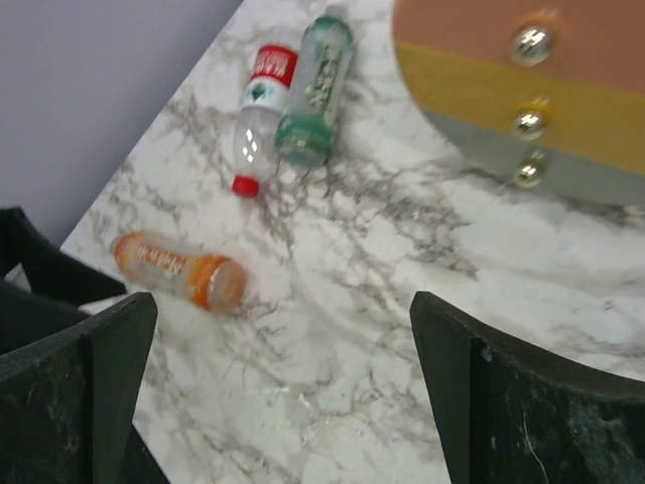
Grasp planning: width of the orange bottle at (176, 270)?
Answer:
~5.5 centimetres
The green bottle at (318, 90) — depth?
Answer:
~49.6 centimetres
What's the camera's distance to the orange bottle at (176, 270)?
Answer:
~49.6 centimetres
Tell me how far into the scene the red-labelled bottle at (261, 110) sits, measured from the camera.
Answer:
~52.3 centimetres
